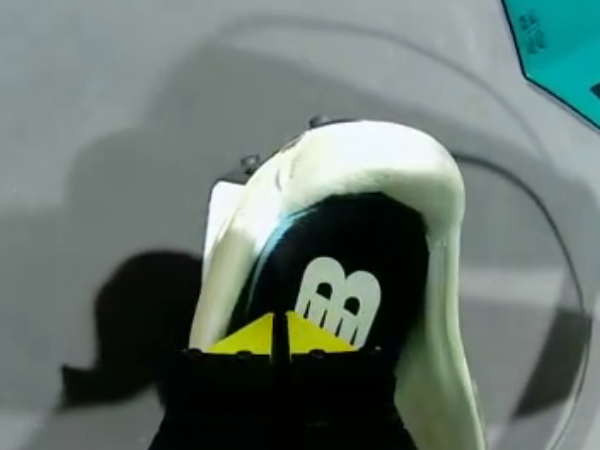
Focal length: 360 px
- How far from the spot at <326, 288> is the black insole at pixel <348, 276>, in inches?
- I'd say 0.3 in.
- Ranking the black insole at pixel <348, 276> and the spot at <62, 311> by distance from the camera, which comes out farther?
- The more distant is the spot at <62, 311>.
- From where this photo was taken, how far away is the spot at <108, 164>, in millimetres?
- Somewhere near 166 mm.
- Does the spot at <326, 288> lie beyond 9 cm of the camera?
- yes
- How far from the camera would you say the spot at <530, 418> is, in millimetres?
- 251 mm from the camera.
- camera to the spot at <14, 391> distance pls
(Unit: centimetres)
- About 13.3 cm from the camera.
